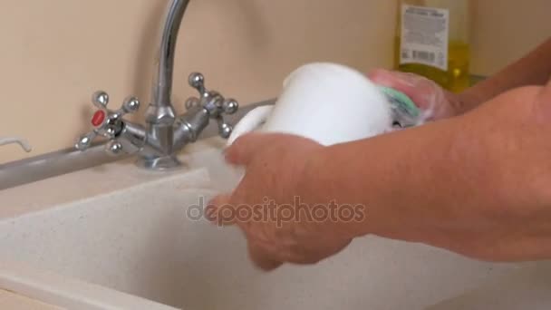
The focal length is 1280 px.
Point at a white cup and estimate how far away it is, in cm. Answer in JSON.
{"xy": [322, 106], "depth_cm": 92.8}
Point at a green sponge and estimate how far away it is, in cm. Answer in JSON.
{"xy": [402, 107], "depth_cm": 97.9}
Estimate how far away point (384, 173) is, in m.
0.779
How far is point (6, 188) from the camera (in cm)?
113.2
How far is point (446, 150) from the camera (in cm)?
75.2
